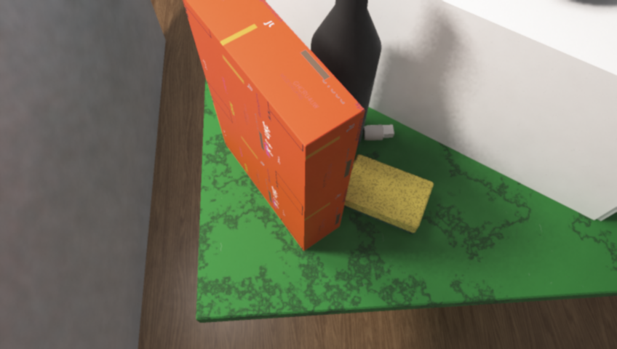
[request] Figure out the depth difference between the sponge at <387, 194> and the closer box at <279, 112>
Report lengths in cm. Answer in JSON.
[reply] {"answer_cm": 23.6}
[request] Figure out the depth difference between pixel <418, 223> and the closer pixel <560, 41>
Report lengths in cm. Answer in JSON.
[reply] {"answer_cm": 13.1}
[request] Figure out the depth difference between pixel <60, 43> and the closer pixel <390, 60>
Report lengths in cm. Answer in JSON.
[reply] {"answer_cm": 30.9}
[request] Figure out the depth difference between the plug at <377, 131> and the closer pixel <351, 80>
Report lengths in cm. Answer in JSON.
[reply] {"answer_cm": 15.3}
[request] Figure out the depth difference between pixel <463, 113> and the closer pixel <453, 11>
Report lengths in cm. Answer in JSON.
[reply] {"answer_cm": 11.2}
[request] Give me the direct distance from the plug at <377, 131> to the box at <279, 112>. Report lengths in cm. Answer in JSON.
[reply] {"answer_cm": 31.1}
